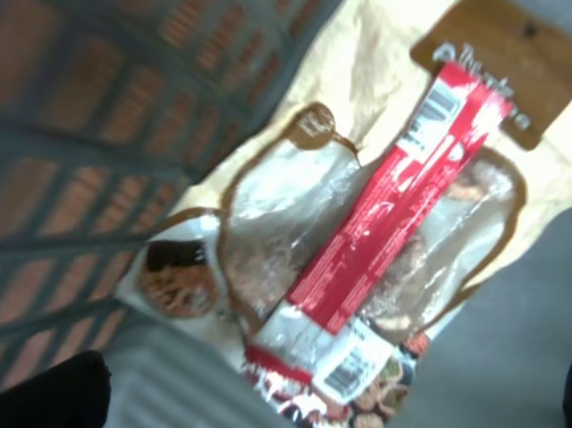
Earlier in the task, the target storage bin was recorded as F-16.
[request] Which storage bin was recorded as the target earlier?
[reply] Bin F-16
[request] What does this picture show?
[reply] It shows packaged goods, including a long red packet lying across a bag with clear windows, next to a dark plastic crate.
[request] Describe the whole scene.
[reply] A long red packet with barcodes lies on top of a tan and brown bag with clear windows, with other packaging partly visible beneath. A dark crate with a grid of openings stands on the left, and the surface below is grey. Dark gripper tips show at the lower left and right edges.
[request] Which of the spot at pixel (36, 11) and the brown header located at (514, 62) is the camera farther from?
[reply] brown header located at (514, 62)
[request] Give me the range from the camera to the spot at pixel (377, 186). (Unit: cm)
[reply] 18.3
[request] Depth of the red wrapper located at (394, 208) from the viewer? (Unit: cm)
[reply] 18.1
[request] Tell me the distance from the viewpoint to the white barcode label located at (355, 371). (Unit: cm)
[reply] 19.4
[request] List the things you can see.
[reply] Red packet, bags with clear windows, dark slatted crate, gripper tips
